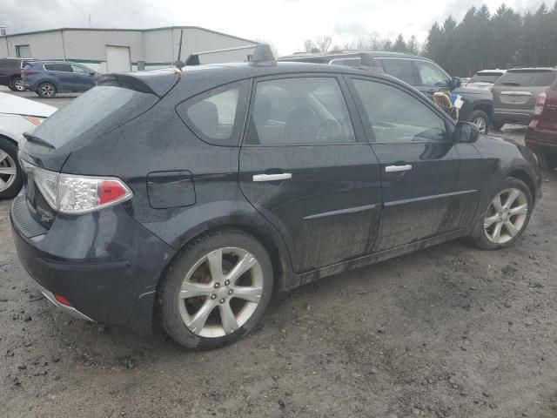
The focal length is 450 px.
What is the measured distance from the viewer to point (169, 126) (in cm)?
232

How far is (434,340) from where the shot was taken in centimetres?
275

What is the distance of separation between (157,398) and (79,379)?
1.51ft

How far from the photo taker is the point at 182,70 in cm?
264

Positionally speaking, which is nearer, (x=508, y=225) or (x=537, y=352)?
(x=537, y=352)

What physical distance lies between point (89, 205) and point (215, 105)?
2.80 feet

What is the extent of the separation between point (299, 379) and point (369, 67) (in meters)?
2.28

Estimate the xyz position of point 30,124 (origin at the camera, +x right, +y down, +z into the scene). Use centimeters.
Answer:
(-285, -97, 517)

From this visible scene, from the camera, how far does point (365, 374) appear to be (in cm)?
242

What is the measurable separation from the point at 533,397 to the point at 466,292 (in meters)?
1.14

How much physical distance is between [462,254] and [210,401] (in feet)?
8.99

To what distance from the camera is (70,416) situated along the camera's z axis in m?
2.10

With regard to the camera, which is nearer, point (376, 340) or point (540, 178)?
point (376, 340)

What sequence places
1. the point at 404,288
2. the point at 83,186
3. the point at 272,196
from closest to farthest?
the point at 83,186
the point at 272,196
the point at 404,288

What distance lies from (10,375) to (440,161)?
3.06 meters

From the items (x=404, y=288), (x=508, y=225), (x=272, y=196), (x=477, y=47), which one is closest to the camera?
(x=272, y=196)

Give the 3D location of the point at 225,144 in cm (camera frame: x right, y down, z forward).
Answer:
(-29, -35, 244)

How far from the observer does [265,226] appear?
255 centimetres

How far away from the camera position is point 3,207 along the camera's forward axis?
4891mm

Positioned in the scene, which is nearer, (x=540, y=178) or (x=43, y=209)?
(x=43, y=209)

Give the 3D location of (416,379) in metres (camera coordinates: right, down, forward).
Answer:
(0.73, 0.90, 2.39)

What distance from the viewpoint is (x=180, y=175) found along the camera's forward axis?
2.26 meters

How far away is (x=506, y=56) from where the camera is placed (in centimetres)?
4928
